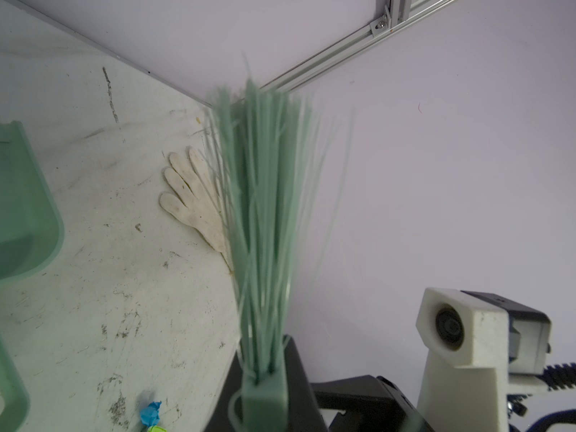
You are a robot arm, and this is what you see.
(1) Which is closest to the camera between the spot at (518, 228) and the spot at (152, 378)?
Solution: the spot at (152, 378)
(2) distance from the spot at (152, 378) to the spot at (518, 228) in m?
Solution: 0.602 m
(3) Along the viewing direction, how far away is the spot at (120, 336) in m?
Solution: 0.232 m
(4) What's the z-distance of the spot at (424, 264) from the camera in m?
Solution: 0.515 m
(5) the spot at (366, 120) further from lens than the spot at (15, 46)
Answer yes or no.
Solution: yes
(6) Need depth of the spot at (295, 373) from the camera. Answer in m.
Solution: 0.074 m
